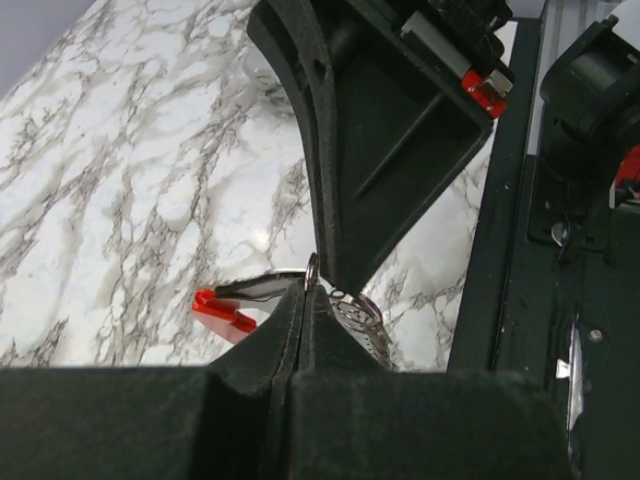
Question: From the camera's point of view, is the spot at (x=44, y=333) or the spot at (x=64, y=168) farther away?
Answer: spot at (x=64, y=168)

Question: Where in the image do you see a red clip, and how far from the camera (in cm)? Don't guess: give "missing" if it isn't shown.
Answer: (x=220, y=307), 17.8 cm

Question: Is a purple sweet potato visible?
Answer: no

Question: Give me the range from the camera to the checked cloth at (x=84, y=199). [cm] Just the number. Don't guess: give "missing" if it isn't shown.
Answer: missing

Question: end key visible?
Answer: no

